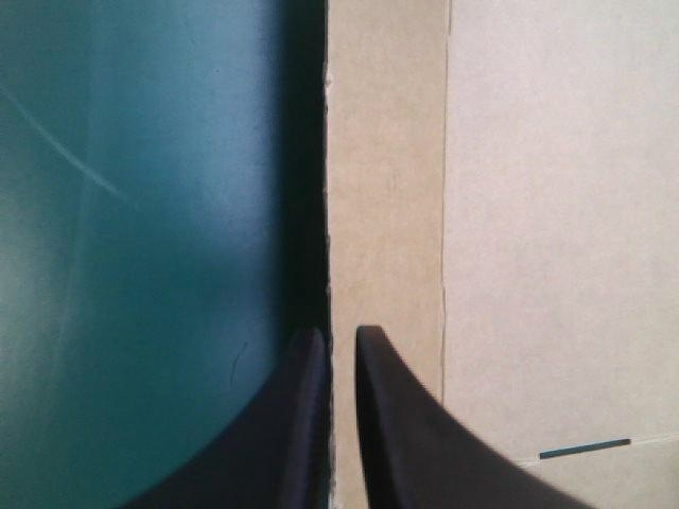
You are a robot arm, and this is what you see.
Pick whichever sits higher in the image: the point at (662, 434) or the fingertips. The fingertips
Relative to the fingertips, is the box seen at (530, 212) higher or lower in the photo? Higher
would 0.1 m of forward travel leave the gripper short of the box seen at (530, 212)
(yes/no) Yes
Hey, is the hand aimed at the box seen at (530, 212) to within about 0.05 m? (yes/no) No
